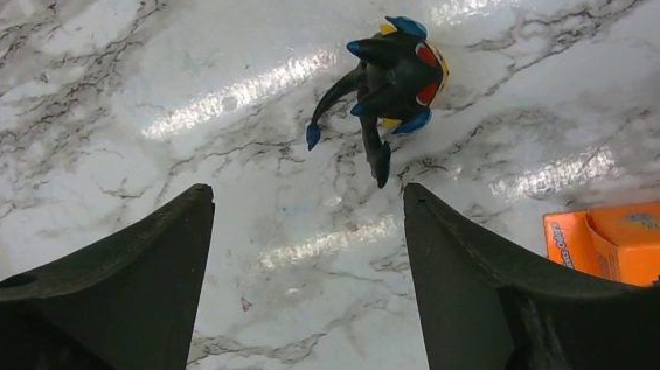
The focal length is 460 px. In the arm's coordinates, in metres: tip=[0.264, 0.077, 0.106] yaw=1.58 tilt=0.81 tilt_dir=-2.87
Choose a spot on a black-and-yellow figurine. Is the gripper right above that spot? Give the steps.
Black-and-yellow figurine: pixel (398, 77)
Going straight down, the gripper lands at: (360, 156)
Error right in the image ≈ 0.026 m
Error up in the image ≈ 0.039 m
Image right, in the arm's axes = (cos(yaw), sin(yaw)) = (cos(1.58), sin(1.58)) = (-0.009, 1.000)
Image up, in the arm's axes = (-sin(yaw), cos(yaw)) = (-1.000, -0.009)
Move = error right × image right + error up × image up = 0.026 × (-0.009, 1.000) + 0.039 × (-1.000, -0.009) = (-0.039, 0.026) m
New position = tip + move = (0.264, 0.077) + (-0.039, 0.026) = (0.225, 0.103) m
Distance to move = √((-0.039)² + 0.026²) = 0.047 m
Lined up (within 0.02 m)? 0.047 ≥ 0.02, so no
